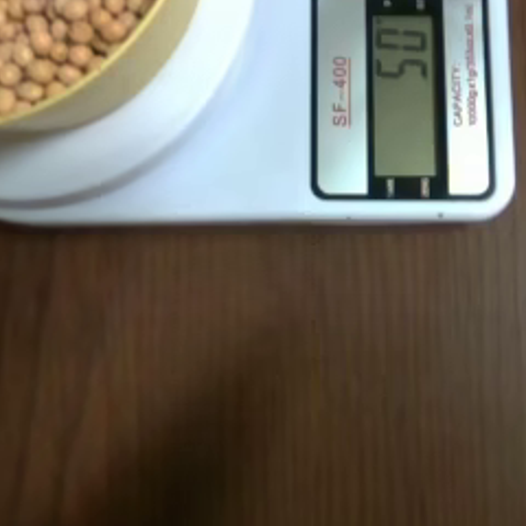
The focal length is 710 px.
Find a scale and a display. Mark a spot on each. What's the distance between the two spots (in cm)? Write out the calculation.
Scale: at (318, 112), depth: about 21.6 cm
Display: at (402, 51), depth: about 22.0 cm
Offset across the image: about 3.2 cm
Depth offset = 22.0 - 21.6 = 0.4 cm
Straight-line distance = sqrt(offset across the image^2 + depth offset^2) = sqrt(3.2^2 + 0.4^2) = 3.2 cm
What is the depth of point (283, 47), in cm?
22.1
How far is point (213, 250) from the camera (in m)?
0.230
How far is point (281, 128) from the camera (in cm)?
21.6
